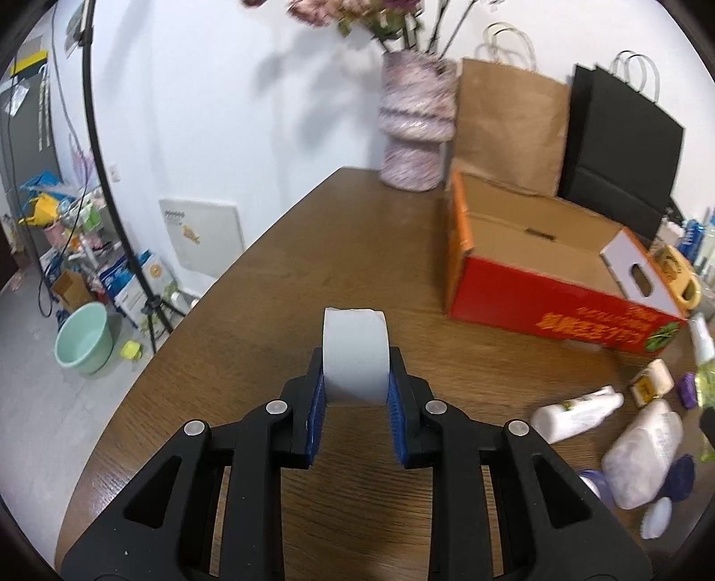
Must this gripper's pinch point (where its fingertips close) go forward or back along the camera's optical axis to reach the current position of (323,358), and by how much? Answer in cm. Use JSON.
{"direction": "back", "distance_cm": 3.1}

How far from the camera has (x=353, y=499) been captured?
0.402 feet

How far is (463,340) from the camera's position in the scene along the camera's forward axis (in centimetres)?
21.4

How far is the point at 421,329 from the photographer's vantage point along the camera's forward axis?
0.731ft

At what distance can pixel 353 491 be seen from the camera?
0.13 metres

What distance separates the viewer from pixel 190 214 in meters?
0.81

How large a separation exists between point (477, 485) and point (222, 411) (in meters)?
0.17

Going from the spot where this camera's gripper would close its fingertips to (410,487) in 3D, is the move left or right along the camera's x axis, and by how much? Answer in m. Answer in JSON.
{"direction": "right", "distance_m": 0.033}

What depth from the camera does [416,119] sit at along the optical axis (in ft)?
1.16

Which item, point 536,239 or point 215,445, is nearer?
point 215,445

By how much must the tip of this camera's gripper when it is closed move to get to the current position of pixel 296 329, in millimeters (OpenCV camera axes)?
(-48, 3, 89)

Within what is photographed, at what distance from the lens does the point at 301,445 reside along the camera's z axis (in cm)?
6.2

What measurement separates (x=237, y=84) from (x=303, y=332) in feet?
2.08

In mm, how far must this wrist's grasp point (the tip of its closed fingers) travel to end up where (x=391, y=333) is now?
94

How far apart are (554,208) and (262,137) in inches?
24.79

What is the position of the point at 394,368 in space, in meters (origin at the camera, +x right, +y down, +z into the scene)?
(0.014, 0.031, 0.097)

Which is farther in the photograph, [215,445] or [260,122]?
[260,122]

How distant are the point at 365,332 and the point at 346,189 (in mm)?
380

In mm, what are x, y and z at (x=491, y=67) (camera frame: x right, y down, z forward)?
(228, -363, 313)

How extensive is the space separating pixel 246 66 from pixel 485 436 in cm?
73.7

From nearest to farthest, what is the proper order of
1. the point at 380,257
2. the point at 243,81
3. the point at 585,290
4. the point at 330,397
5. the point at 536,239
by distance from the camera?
the point at 330,397
the point at 585,290
the point at 380,257
the point at 536,239
the point at 243,81

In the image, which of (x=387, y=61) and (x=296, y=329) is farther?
(x=387, y=61)

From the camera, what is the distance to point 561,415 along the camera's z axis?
0.419 ft

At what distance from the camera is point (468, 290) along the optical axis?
0.20 meters

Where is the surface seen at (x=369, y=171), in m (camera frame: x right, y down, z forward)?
(0.027, -0.222, 0.517)

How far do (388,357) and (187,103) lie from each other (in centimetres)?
85.5

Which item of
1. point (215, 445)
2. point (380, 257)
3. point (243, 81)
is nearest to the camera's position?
point (215, 445)
